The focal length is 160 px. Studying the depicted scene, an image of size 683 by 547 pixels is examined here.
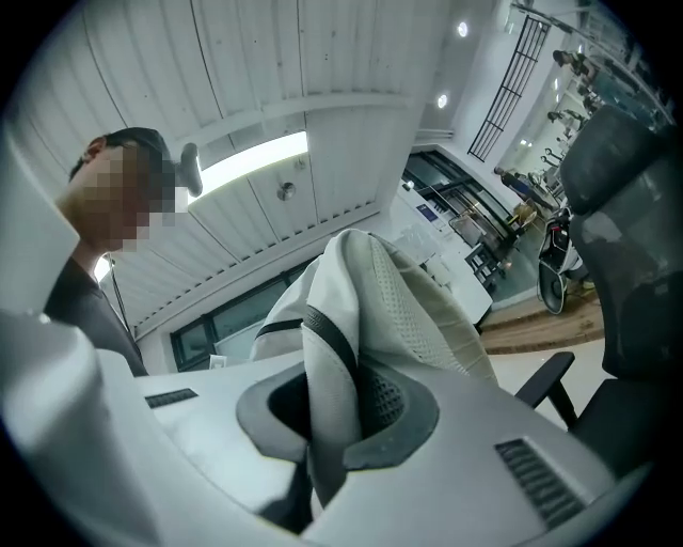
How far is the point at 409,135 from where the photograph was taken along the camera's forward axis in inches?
67.61

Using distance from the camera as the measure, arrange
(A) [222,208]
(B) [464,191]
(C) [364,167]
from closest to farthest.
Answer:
(A) [222,208]
(C) [364,167]
(B) [464,191]

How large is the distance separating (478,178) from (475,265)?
13.178ft

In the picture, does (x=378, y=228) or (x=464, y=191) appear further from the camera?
(x=464, y=191)

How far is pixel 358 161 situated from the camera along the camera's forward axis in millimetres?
2050

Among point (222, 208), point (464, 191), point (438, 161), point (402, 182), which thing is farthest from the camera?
point (438, 161)

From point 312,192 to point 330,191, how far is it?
30.0 cm

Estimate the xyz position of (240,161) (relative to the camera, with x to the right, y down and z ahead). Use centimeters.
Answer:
(-78.9, -81.4, 99.3)

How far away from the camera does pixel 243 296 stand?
270.5 centimetres

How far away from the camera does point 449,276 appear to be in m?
2.014

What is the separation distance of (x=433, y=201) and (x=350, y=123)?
323.8 centimetres

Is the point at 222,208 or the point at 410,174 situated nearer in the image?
the point at 222,208

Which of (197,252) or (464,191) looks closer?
(197,252)

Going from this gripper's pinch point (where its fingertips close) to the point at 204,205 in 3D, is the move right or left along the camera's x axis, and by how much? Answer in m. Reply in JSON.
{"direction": "left", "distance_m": 1.492}

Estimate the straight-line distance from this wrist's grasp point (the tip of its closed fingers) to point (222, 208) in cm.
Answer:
211.4

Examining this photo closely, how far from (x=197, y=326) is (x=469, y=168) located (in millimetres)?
8715

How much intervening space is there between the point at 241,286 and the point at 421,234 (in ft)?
10.240

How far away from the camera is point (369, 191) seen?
2.736 metres

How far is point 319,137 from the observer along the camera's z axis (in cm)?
148.8

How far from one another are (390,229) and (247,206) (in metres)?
2.327

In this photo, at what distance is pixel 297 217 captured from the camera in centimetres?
235.4

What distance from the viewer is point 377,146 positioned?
1.957 meters

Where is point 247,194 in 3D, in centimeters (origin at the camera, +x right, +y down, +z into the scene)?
(-109.7, -82.7, 160.3)

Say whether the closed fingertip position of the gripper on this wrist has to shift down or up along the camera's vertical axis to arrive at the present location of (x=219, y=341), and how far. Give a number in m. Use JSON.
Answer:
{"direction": "down", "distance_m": 1.297}

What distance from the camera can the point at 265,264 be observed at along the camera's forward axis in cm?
249.5

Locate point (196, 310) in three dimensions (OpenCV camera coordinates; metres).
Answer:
(-2.658, 0.790, 2.294)

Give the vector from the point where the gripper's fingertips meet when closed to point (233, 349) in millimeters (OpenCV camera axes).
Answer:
(-1902, 1392, 2207)
